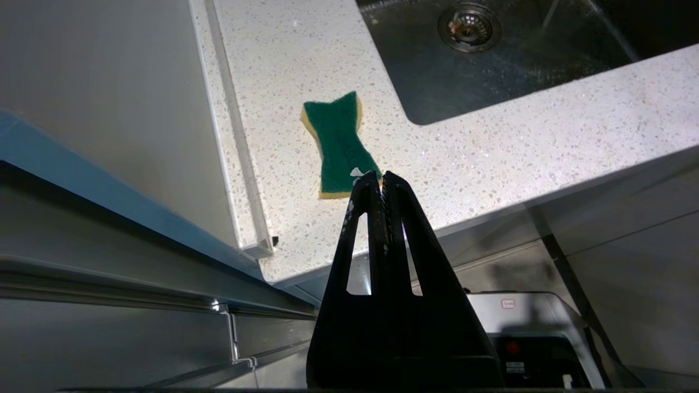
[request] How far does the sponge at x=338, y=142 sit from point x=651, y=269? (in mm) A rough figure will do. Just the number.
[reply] 806
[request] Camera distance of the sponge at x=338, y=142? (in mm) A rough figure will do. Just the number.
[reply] 329
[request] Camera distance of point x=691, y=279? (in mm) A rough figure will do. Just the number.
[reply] 670
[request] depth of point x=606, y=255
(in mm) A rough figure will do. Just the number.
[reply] 857
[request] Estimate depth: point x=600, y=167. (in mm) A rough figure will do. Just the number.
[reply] 315
